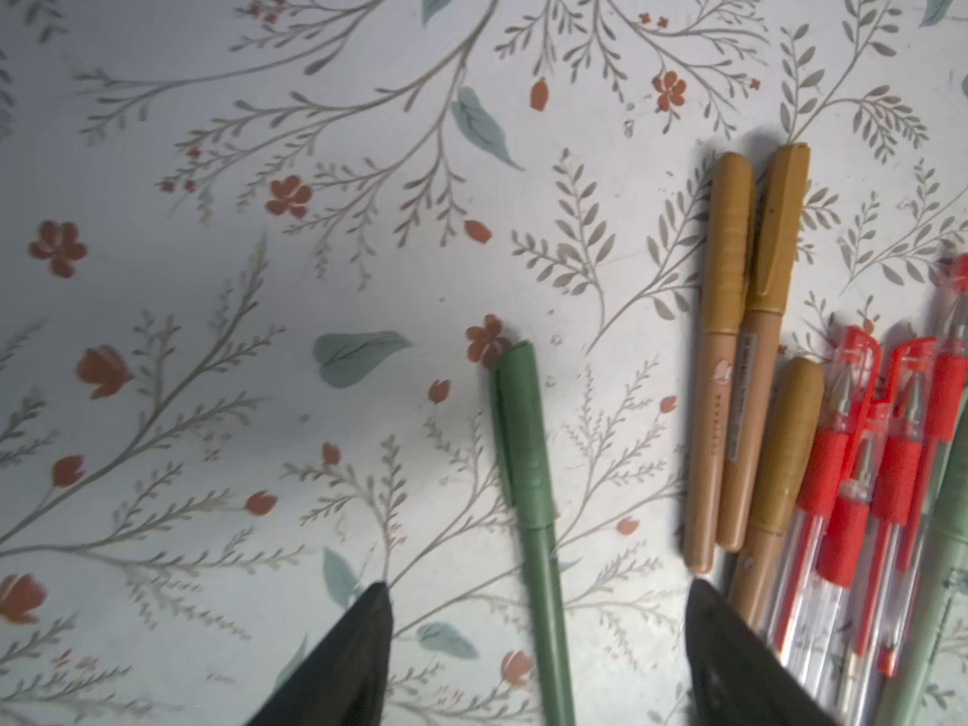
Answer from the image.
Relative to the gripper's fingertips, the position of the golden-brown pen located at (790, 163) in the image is higher.
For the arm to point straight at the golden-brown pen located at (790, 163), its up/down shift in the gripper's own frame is 7.7 centimetres up.
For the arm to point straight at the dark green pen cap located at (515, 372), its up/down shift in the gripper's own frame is 2.0 centimetres up.
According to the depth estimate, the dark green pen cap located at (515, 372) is 14.1 centimetres from the camera.
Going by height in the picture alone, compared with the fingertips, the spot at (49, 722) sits lower.
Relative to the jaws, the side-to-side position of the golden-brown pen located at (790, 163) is 8.6 centimetres right.
